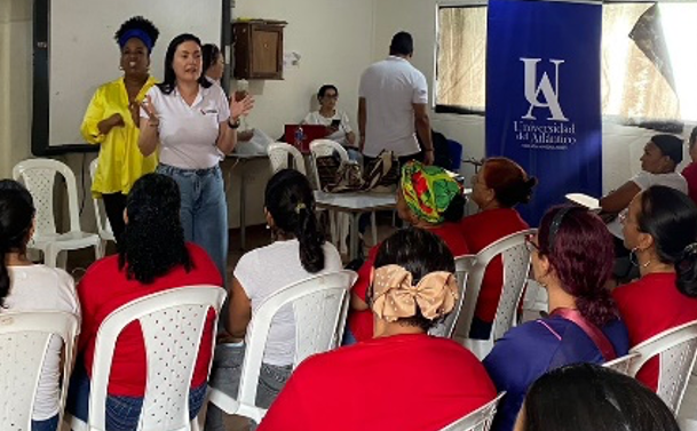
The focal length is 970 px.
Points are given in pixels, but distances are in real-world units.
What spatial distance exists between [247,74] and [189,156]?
3229 mm

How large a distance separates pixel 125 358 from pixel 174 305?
0.20 m

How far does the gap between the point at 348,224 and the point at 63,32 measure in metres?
2.34

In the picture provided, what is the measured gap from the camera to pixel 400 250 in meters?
2.27

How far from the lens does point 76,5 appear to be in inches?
243

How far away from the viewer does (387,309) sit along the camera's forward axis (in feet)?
6.83

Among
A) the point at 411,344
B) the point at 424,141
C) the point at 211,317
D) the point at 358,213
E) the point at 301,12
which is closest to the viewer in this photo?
the point at 411,344

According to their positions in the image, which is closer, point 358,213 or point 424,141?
point 358,213

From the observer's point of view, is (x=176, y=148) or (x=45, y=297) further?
(x=176, y=148)

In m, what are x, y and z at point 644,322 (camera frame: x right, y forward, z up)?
(0.85, 2.86, -0.31)

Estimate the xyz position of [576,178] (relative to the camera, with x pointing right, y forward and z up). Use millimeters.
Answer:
(1376, 6014, 222)

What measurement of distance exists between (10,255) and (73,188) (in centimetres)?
328

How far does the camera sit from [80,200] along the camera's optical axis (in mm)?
6561

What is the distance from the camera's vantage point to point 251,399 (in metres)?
2.92

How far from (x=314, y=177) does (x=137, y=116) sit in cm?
287

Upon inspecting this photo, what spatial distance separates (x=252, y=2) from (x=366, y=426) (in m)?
6.42

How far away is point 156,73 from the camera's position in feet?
22.7

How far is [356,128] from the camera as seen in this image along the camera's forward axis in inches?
356

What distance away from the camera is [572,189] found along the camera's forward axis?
6.00m

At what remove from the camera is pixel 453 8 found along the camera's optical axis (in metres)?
8.67

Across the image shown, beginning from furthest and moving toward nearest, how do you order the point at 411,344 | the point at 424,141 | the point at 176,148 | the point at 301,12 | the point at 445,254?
the point at 301,12
the point at 424,141
the point at 176,148
the point at 445,254
the point at 411,344

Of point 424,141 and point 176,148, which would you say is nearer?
point 176,148

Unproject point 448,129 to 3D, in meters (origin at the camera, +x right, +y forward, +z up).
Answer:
(0.89, 8.84, 0.77)
